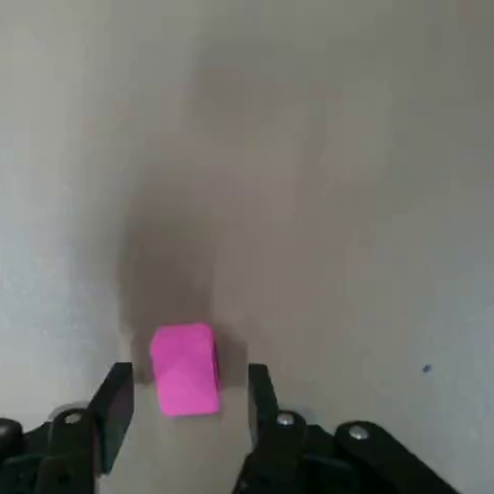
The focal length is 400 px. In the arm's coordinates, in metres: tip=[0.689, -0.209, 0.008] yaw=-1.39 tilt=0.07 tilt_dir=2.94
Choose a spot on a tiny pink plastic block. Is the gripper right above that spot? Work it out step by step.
Tiny pink plastic block: pixel (182, 349)
Where the gripper would land: (191, 382)
Offset right in the picture ~ -0.002 m
Offset up in the picture ~ 0.016 m
Picture right, in the arm's axes = (cos(yaw), sin(yaw)) = (cos(-1.39), sin(-1.39)) = (0.180, -0.984)
Picture up, in the arm's axes = (-sin(yaw), cos(yaw)) = (0.984, 0.180)
Move = offset right * picture right + offset up * picture up = -0.002 * (0.180, -0.984) + 0.016 * (0.984, 0.180) = (0.015, 0.005) m
Goal = tip + move = (0.689, -0.209) + (0.015, 0.005) = (0.704, -0.204) m
Distance to move = sqrt(0.015**2 + 0.005**2) = 0.016 m
Lined up (within 0.02 m)? 0.016 < 0.02, so yes
